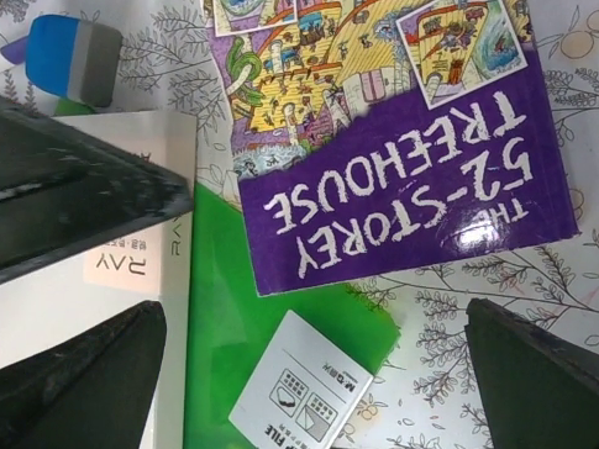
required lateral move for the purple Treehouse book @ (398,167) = Right.
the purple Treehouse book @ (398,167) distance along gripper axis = 8 cm.
